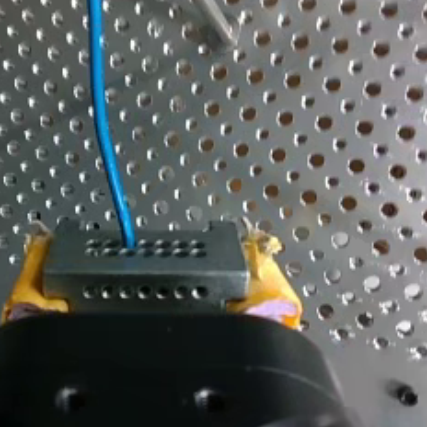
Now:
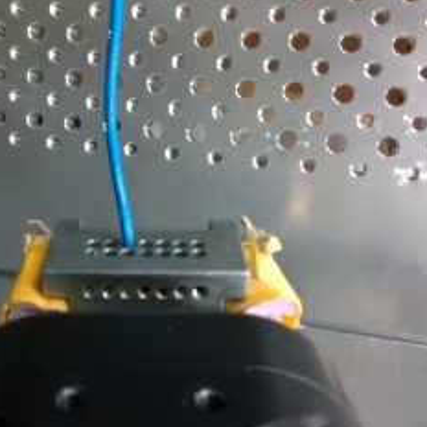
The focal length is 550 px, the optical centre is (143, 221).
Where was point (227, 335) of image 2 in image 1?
on the gripper
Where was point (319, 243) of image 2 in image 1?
hidden
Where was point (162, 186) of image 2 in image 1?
hidden
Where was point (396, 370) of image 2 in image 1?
out of view
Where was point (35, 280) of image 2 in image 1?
on the gripper
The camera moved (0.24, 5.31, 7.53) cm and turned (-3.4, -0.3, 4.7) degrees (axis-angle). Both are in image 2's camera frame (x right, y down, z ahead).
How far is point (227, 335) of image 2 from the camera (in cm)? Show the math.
Match in image 1: it moves with the camera, so can't triangulate
Depth by eye ≈ 8.4 cm
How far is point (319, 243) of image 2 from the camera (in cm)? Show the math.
Match in image 1: hidden, so can't triangulate
Depth by eye ≈ 24.2 cm
